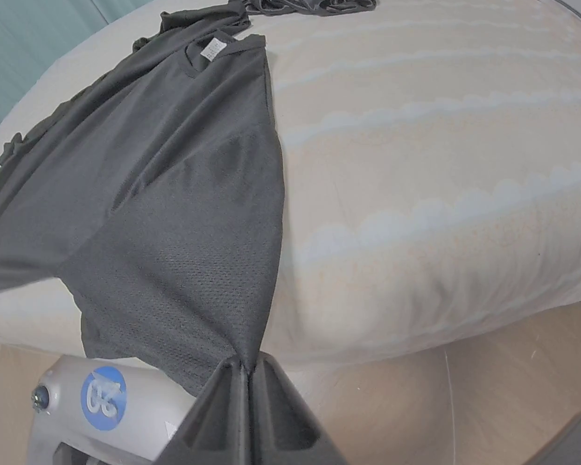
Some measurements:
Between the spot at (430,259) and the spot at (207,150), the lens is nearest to the spot at (430,259).
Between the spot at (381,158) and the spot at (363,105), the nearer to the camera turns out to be the spot at (381,158).
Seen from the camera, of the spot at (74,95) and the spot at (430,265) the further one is the spot at (74,95).
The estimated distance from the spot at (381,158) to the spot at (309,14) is 27 cm.
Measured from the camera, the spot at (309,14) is 26 cm away.
